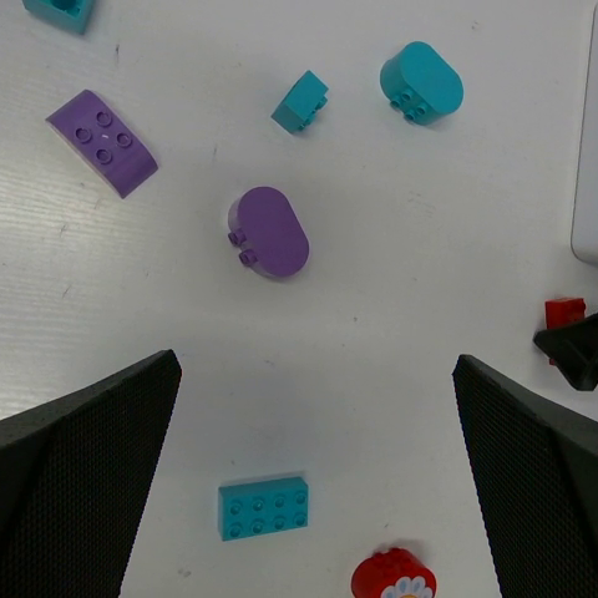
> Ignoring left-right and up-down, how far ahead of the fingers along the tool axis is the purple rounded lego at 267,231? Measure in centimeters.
16.1 cm or so.
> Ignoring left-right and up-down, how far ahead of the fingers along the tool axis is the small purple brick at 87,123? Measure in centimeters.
18.2 cm or so.
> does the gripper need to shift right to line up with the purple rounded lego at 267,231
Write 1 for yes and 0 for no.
0
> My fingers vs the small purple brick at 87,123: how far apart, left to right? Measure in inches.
5.6 in left, more or less.
